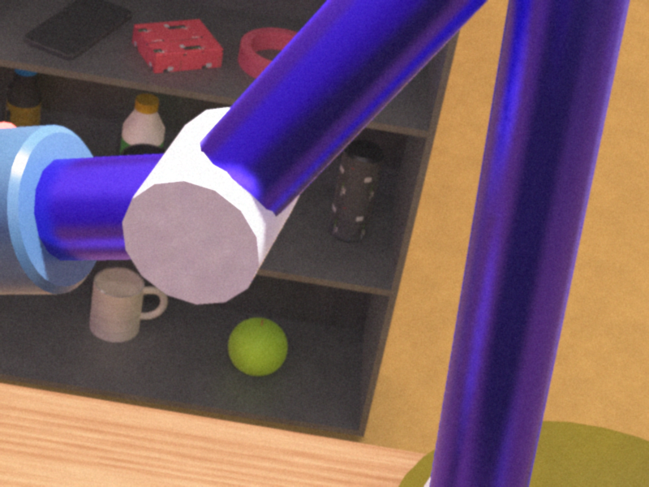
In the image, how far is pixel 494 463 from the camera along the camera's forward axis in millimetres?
685

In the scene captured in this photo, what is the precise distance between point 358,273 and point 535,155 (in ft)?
5.190

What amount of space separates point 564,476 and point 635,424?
140.6 cm

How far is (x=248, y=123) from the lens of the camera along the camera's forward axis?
613 mm

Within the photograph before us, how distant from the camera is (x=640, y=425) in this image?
2427 mm

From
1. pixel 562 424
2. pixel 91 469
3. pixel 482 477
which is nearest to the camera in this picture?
pixel 482 477

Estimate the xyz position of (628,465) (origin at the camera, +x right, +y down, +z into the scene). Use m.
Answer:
(0.192, 0.140, 1.067)

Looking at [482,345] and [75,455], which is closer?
[482,345]

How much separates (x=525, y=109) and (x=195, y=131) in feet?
0.429

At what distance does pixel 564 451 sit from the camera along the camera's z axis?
42.02 inches

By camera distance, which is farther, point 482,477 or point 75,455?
point 75,455

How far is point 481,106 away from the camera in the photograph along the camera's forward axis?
10.196 ft

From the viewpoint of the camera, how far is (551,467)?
1.060 meters

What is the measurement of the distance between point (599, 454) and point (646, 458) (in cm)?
2.9

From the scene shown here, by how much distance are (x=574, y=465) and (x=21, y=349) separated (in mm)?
1389

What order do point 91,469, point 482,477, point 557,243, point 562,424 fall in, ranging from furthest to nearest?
point 562,424 > point 91,469 > point 482,477 > point 557,243

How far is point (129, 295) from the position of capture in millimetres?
2334

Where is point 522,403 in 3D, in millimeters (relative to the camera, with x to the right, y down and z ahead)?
(79, 64, 669)

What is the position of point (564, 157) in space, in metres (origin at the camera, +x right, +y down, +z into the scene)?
(0.086, -0.031, 0.605)

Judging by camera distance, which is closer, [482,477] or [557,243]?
[557,243]

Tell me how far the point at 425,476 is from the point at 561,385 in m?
1.482

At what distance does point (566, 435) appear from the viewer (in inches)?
42.28

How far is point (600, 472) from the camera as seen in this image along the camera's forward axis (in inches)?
41.85
